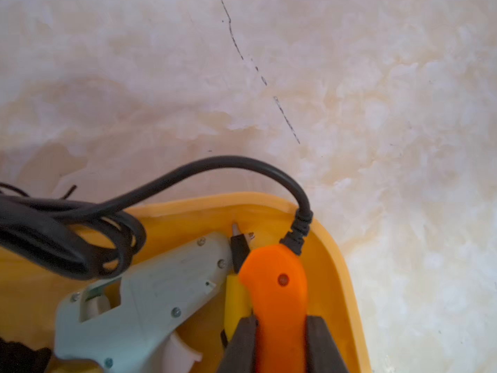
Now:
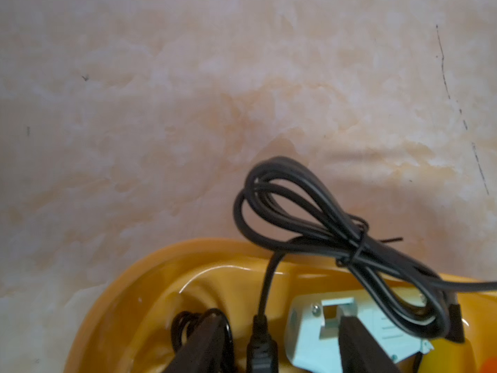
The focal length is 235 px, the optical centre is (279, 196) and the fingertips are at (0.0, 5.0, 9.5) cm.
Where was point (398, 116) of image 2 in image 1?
[187, 89]
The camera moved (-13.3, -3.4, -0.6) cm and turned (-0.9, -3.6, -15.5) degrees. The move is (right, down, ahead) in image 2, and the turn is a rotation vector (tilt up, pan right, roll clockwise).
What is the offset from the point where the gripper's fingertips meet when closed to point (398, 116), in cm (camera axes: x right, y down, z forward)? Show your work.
In image 1: (187, 89)
Lens distortion: small
Corrected for the turn = (187, 89) rotated by (0.9, 3.6, 15.5) degrees = (235, 68)
Parallax in x = 235 - 398 = -163 px
Pixels from centre = 235 - 279 = -44 px
Depth = (focal length * move right - pixels from centre * move ahead) / parallax = (235 * (-13.3) - (-44) * (-0.6)) / (-163) = (-3125.5 - 26.4) / (-163) = -3151.9 / (-163) = 19.3 cm
Right of the camera: about 9.7 cm
Down from the camera: about -6.2 cm
Offset = (right, down, depth) - fingertips = (9.7, -6.2, 19.3) - (0.0, 5.0, 9.5) = (9.7, -11.2, 9.8) cm
Between the fingers? no
